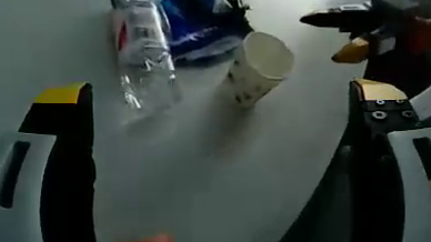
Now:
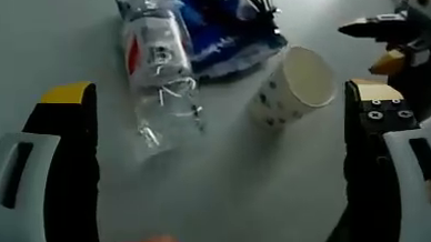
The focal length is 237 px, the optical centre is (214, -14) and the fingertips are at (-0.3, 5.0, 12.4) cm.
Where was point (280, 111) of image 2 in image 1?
[244, 86]
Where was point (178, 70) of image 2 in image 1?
[159, 51]
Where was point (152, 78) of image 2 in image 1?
[137, 55]
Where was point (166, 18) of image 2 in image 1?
[149, 7]
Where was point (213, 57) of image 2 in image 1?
[190, 44]
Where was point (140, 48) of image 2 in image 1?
[128, 30]
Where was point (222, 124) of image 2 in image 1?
[197, 99]
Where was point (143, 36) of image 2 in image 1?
[131, 20]
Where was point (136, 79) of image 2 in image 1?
[123, 54]
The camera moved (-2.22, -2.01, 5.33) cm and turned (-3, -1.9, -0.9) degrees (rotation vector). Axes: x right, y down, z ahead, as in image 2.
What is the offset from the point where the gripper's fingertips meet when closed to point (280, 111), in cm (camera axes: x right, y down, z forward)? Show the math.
In image 1: (244, 86)
Lens distortion: too large to triangulate
Estimated depth ≈ 19.5 cm
Right of the camera ≈ 6.3 cm
Down from the camera ≈ 11.9 cm
From the fingertips = (right, down, depth) - fingertips = (6.3, 11.9, 19.5) - (-0.3, 5.0, 12.4) = (6.6, 6.9, 7.1) cm
Between the fingers? no
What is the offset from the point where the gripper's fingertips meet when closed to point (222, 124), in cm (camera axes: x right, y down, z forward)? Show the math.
In image 1: (197, 99)
Lens distortion: too large to triangulate
Estimated depth ≈ 21.0 cm
Right of the camera ≈ 0.9 cm
Down from the camera ≈ 14.1 cm
From the fingertips = (right, down, depth) - fingertips = (0.9, 14.1, 21.0) - (-0.3, 5.0, 12.4) = (1.2, 9.1, 8.6) cm
Between the fingers? no
